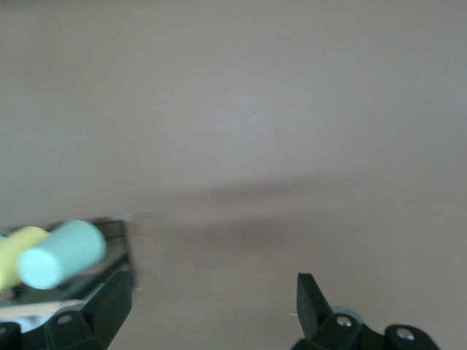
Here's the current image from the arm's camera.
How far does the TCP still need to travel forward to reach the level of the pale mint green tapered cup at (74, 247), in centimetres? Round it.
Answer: ~21 cm
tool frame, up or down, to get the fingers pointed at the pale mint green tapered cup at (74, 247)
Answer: down
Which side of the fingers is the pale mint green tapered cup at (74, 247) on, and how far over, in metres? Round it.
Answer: 0.20 m left
